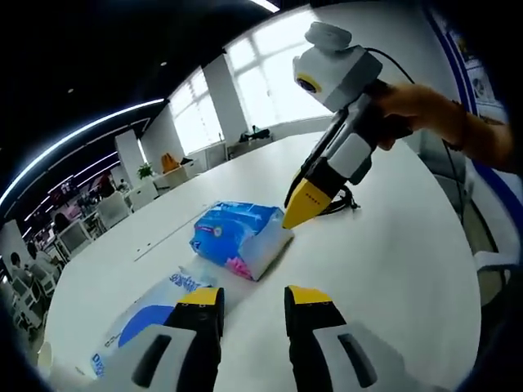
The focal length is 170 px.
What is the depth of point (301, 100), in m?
2.068
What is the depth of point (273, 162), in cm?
77.0
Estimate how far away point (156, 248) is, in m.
0.336
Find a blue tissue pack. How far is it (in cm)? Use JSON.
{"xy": [240, 236], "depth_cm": 20.2}
